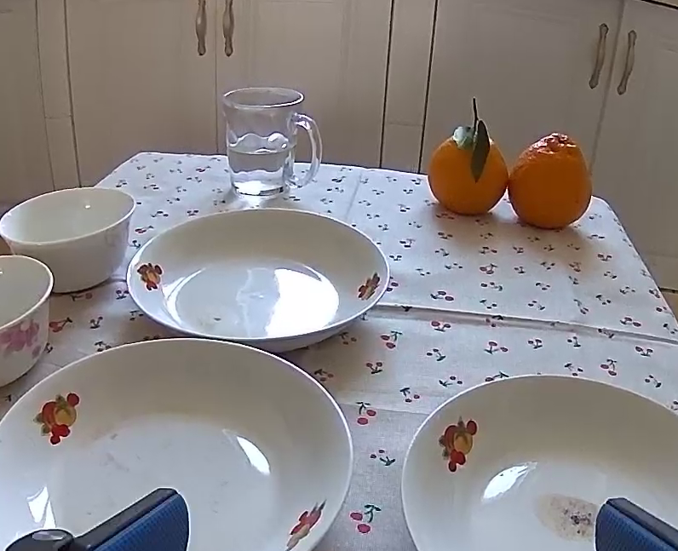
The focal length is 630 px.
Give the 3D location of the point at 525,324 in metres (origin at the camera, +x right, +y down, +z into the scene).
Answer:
(0.132, 0.033, 0.439)

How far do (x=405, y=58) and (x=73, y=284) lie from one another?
0.987m

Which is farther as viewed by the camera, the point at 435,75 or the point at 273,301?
the point at 435,75

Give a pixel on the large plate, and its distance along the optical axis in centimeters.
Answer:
(165, 463), 30.6 centimeters

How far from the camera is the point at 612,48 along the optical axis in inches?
46.00

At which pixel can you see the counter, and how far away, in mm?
[502, 280], 498 mm

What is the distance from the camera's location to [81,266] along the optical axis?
430mm

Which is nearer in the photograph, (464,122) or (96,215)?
(96,215)

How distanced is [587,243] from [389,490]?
372 millimetres

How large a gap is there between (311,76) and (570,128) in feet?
1.824

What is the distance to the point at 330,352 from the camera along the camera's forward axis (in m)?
0.399

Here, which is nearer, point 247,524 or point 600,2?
point 247,524

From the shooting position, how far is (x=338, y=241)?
0.483 metres

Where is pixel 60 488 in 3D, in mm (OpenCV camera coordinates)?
(-141, 101, 282)

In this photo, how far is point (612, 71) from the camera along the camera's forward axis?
3.910ft

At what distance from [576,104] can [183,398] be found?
1154 millimetres

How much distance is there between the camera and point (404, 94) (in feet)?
4.235

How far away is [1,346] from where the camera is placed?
0.326 metres

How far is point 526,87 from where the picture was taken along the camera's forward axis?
1.242 meters

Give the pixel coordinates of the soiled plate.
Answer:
(587, 502)
